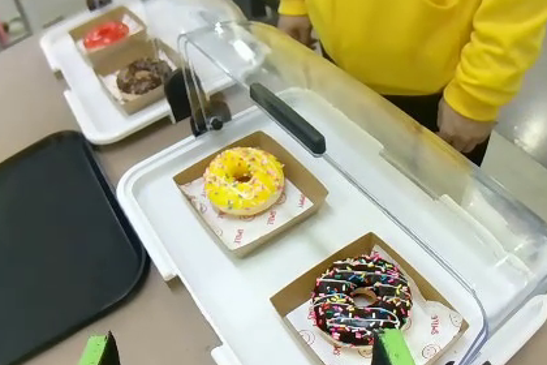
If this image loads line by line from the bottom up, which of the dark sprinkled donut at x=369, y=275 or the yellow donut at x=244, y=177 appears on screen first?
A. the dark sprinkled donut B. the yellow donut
A
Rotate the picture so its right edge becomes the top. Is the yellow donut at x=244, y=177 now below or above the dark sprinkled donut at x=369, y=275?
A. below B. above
A
